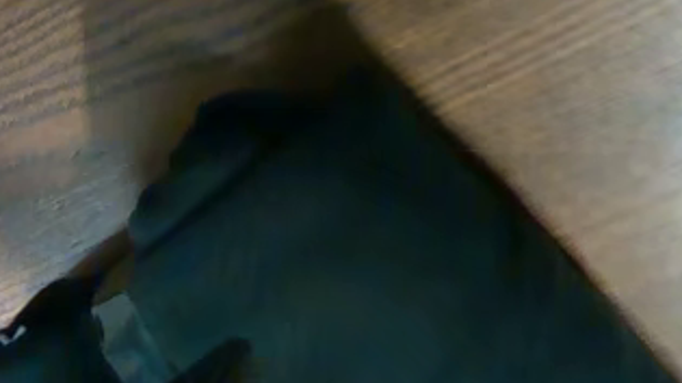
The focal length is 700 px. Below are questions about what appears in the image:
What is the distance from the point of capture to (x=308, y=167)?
148 mm

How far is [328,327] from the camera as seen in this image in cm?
15.8

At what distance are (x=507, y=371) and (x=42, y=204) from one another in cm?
13.2

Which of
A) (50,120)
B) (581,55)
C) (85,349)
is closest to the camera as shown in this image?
(581,55)

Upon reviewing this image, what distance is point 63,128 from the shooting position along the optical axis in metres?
0.194

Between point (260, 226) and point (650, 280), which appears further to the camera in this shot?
point (650, 280)

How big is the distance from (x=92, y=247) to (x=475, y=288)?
0.366ft

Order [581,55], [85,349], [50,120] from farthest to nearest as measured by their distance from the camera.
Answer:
[50,120] → [85,349] → [581,55]

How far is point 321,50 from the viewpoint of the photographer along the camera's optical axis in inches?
6.45

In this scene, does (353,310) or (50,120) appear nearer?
(353,310)

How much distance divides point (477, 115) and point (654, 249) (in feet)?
0.189

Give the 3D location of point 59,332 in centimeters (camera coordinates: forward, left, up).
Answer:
(17.0, 6.0, -3.0)

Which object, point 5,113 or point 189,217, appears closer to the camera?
point 189,217

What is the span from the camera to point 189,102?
0.591 ft

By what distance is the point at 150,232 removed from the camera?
15.5 cm

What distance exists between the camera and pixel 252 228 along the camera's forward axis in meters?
0.151

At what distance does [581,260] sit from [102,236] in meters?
0.130

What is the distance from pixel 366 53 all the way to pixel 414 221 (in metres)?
0.040

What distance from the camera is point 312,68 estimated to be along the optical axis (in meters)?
0.167

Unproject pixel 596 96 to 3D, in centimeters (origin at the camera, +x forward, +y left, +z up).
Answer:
(15.2, -5.8, 2.1)

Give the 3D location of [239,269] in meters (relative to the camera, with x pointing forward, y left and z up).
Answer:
(0.154, 0.020, -0.016)

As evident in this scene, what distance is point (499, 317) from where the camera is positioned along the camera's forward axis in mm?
162

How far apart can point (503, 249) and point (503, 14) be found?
0.055 metres
